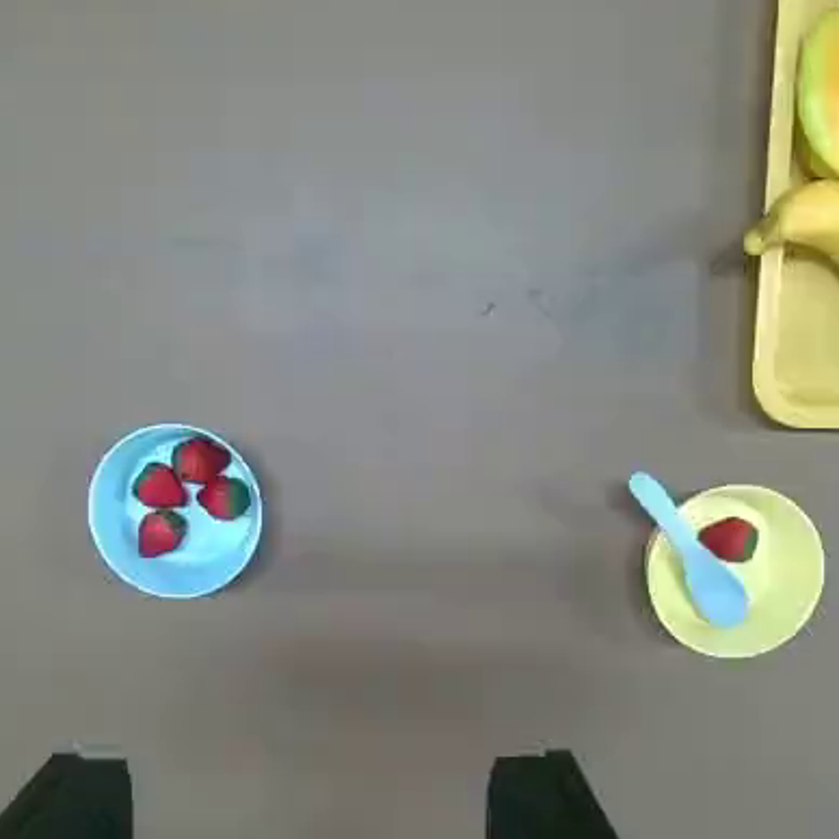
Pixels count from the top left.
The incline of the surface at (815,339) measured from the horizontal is 1 degree.
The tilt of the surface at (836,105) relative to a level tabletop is 23 degrees.
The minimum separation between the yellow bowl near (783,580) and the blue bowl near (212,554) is 10.7 in.
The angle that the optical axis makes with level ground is 87 degrees.
